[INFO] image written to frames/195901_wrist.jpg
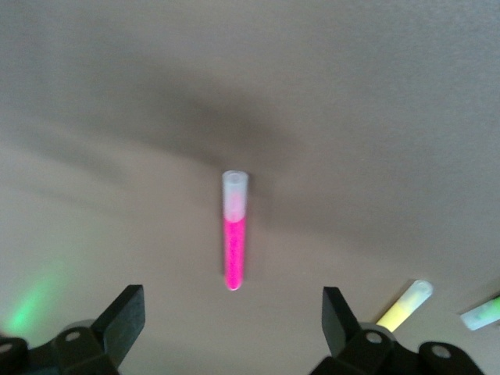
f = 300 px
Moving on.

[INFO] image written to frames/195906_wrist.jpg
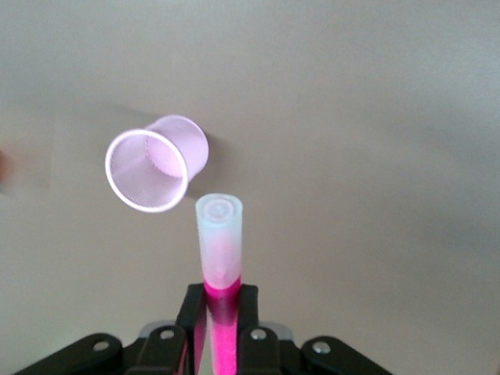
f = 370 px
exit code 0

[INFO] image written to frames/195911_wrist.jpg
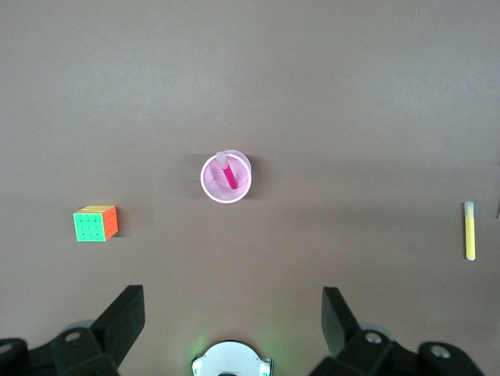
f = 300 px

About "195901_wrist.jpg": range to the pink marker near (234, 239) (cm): 22.7
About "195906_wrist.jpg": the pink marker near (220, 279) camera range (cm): 13.7
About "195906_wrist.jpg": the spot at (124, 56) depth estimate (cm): 43.3
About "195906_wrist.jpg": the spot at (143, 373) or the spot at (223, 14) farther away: spot at (223, 14)
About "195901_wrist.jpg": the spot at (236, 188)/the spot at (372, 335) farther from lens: spot at (236, 188)
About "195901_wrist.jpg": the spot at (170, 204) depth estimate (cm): 22.0
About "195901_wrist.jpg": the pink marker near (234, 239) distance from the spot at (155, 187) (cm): 6.9
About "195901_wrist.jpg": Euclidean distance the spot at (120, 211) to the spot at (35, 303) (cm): 23.2
